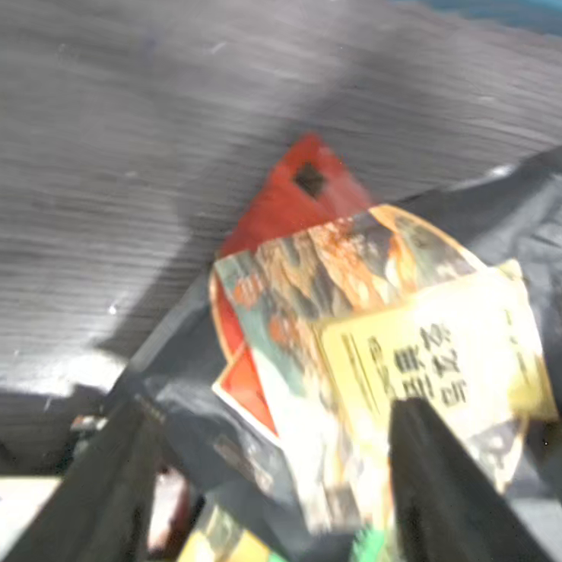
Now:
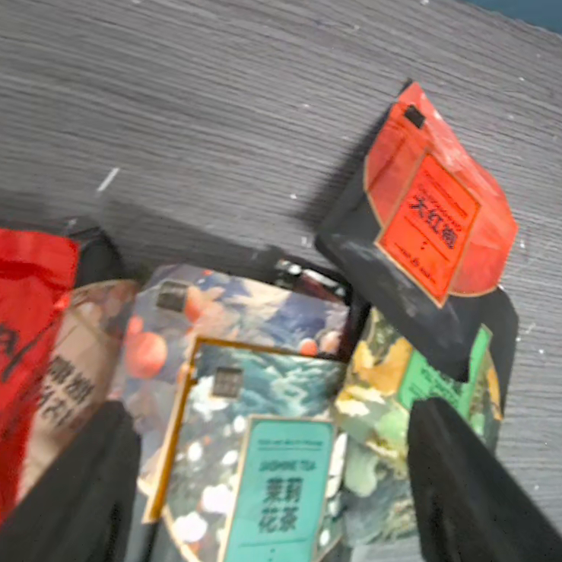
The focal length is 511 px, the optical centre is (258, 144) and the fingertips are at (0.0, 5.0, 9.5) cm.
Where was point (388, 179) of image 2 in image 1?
[247, 283]
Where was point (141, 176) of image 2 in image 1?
out of view
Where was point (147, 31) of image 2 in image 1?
out of view
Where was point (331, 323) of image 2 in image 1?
[162, 501]
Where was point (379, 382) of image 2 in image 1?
out of view
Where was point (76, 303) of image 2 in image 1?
out of view
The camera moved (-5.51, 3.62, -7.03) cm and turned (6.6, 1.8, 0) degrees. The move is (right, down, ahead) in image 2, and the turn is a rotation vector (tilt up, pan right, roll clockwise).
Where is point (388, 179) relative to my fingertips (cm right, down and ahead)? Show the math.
Match in image 1: (247, 283)
Lens distortion: small
With the camera's turn undone = (247, 283) rotated by (-6.6, -1.8, 0) degrees = (230, 349)
Disparity in y = 349 - 179 = 170 px
Pixels from centre = 349 - 144 = 205 px
Depth = (focal length · move down - pixels from centre · move ahead) / disparity = (511 · 3.62 - 205 · (-7.03)) / 170 = (1849.82 - (-1441.15)) / 170 = 3290.97 / 170 = 19.4 cm
Right of the camera = (x - centre x) · depth / focal length = (388 - 258) · 19.4 / 511 = 4.9 cm
Down from the camera = (y - centre y) · depth / focal length = (179 - 144) · 19.4 / 511 = 1.3 cm
From the fingertips = (right, down, depth) - fingertips = (4.9, 1.3, 19.4) - (0.0, 5.0, 9.5) = (4.9, -3.7, 9.9) cm
Between the fingers? no
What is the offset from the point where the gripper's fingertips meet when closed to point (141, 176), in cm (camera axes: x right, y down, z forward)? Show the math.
Match in image 1: out of view, so can't triangulate
Depth ≈ 17.1 cm
Right of the camera = (x - centre x) · depth / focal length = (141 - 258) · 17.1 / 511 = -3.9 cm
Down from the camera = (y - centre y) · depth / focal length = (176 - 144) · 17.1 / 511 = 1.1 cm
From the fingertips = (right, down, depth) - fingertips = (-3.9, 1.1, 17.1) - (0.0, 5.0, 9.5) = (-3.9, -3.9, 7.6) cm
Between the fingers? no
